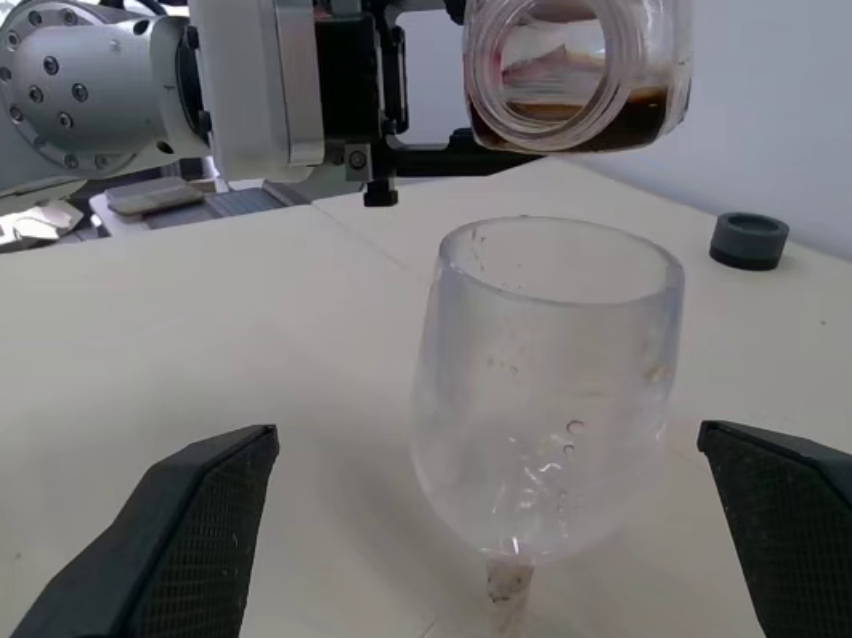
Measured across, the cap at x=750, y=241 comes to 6 centimetres.
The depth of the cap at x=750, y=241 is 55 centimetres.
